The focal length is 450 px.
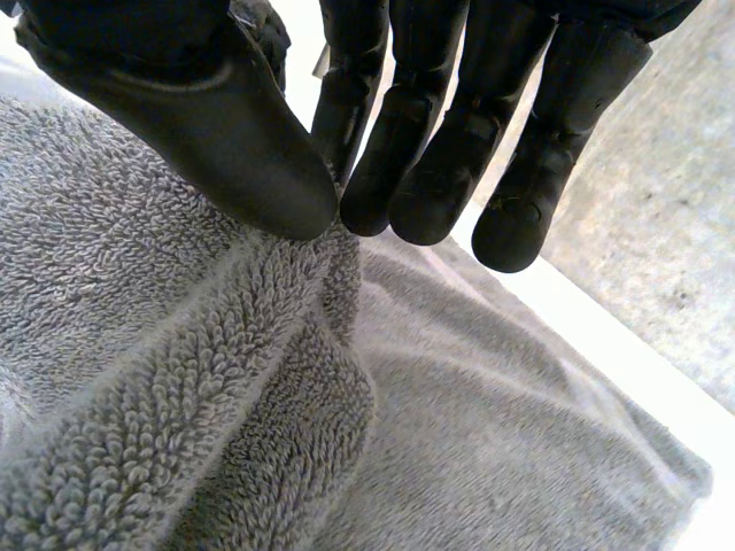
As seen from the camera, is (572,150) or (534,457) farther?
(534,457)

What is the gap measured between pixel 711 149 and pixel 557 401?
44.3 centimetres

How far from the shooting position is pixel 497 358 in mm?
317

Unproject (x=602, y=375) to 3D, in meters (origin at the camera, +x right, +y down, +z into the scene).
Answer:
(0.198, 0.086, 0.372)

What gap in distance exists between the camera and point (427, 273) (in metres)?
0.353

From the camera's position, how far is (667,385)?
0.524 metres

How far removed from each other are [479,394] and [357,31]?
0.205m

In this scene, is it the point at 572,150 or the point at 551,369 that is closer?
the point at 572,150

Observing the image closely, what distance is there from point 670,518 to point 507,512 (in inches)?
5.60

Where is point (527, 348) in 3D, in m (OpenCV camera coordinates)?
(0.121, 0.057, 0.333)

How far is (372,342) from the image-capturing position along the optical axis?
0.263 metres

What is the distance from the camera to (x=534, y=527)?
0.209 meters

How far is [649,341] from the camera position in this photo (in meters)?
0.592

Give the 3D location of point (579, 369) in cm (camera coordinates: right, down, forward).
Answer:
(17.1, 7.7, 35.7)

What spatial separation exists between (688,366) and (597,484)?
41.5cm

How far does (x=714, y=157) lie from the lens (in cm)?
53.9

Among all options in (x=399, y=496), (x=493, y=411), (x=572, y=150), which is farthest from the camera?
(x=493, y=411)

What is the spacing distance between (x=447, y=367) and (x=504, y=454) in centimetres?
5.4

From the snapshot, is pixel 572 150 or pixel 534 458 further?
pixel 534 458

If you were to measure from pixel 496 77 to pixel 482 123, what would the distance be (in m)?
0.012

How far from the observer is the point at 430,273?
1.176ft

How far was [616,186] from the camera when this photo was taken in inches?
23.93

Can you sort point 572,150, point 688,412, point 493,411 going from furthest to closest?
1. point 688,412
2. point 493,411
3. point 572,150
